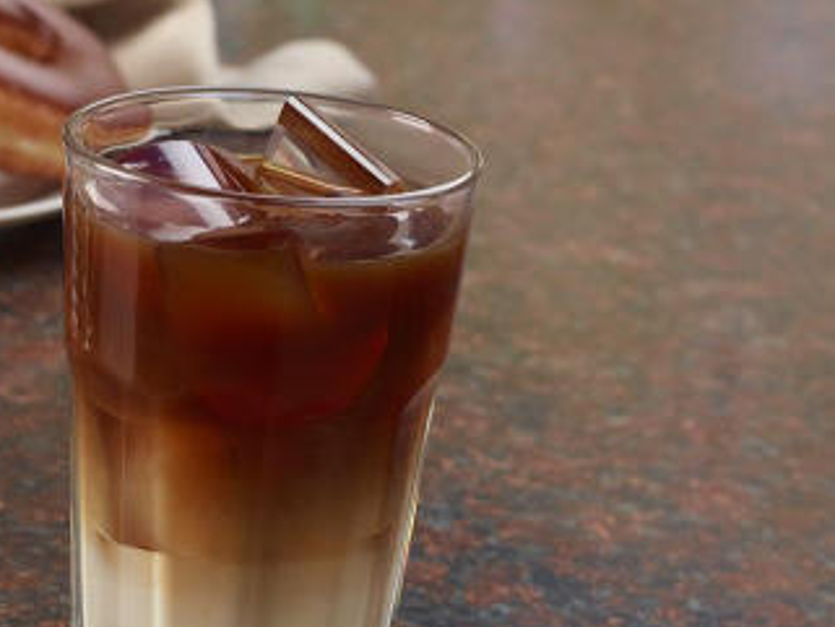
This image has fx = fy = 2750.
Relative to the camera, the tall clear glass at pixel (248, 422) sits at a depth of 52 cm.
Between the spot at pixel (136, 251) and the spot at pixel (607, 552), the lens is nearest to the spot at pixel (136, 251).
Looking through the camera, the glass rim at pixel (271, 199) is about 51 cm away.
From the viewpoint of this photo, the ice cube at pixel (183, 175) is 52 cm away.
